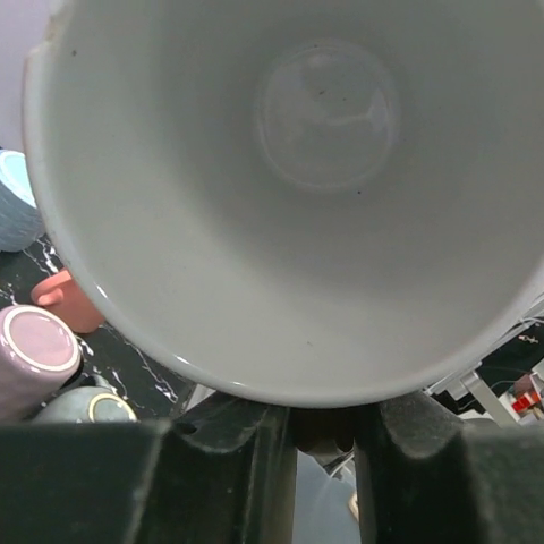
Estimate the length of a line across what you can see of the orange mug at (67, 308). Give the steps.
True span ≈ 8.3 cm
Opposite edges: (45, 279), (86, 332)
Apparent span = √((86 − 45)² + (332 − 279)²) = 67 px
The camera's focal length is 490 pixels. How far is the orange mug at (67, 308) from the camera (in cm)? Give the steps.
Depth = focal length × true span / apparent span = 490 × 8.3 / 67 = 60.7 cm
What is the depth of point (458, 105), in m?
0.108
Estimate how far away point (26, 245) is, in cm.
61.0
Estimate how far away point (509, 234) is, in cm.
9.1
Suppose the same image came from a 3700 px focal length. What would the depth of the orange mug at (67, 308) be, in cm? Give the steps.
Depth = focal length × true span / apparent span = 3700 × 8.3 / 67 = 458.4 cm
